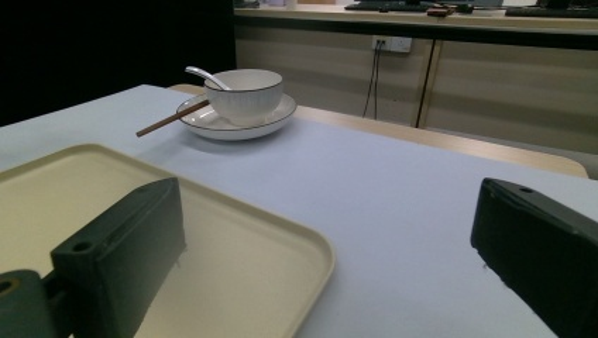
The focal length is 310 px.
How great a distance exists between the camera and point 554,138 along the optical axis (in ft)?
4.280

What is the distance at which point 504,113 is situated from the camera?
135.5 centimetres

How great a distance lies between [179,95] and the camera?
0.610m

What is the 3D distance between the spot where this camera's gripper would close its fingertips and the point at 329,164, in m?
0.271

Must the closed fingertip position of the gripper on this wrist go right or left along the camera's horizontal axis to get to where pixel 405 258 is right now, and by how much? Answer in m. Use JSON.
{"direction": "right", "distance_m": 0.079}

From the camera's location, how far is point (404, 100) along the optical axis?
1.544m

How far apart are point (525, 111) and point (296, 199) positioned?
1421 millimetres

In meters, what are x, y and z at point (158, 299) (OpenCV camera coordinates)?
(-0.100, 0.094, 0.218)

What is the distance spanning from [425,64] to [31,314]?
159.0 cm

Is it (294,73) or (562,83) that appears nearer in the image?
(562,83)

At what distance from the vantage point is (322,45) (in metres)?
1.606

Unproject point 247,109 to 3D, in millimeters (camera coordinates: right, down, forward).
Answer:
(-70, -82, 421)

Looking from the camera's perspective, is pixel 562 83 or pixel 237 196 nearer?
pixel 237 196

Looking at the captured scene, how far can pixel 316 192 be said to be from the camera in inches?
13.07

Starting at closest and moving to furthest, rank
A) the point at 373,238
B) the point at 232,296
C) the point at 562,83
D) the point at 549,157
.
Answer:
1. the point at 232,296
2. the point at 373,238
3. the point at 549,157
4. the point at 562,83

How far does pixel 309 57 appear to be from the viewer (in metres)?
1.669

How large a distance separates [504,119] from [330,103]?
844mm

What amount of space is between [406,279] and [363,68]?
1.472 m

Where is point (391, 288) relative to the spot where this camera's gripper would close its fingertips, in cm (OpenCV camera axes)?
(6.0, 8.3, 11.6)

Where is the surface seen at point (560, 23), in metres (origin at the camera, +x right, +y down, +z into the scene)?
(0.884, -0.491, 1.029)

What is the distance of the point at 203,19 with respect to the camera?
1.283 meters

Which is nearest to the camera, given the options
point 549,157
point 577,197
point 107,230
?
point 107,230

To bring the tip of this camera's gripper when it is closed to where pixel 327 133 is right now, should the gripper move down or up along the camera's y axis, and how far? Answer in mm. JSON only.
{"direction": "up", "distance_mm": 59}

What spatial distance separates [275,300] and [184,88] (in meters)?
0.660

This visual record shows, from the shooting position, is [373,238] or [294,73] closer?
[373,238]

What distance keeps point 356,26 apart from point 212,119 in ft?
3.723

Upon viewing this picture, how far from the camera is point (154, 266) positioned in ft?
0.246
